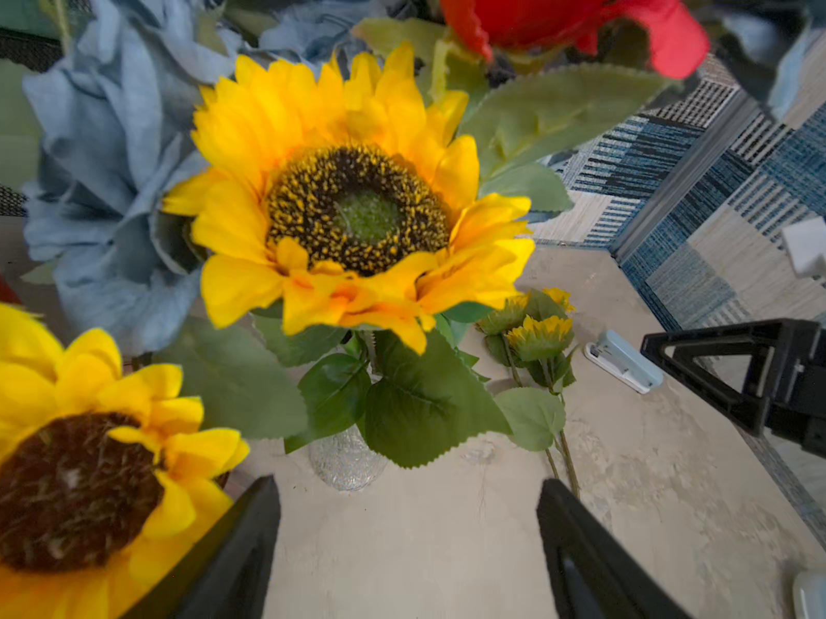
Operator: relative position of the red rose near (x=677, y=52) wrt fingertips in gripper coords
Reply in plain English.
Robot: 5.9 centimeters to the right, 10.0 centimeters up and 3.1 centimeters forward in the hand's frame.
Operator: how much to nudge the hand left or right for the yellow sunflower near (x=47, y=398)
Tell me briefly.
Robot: For the yellow sunflower near (x=47, y=398): 8.9 centimeters to the left.
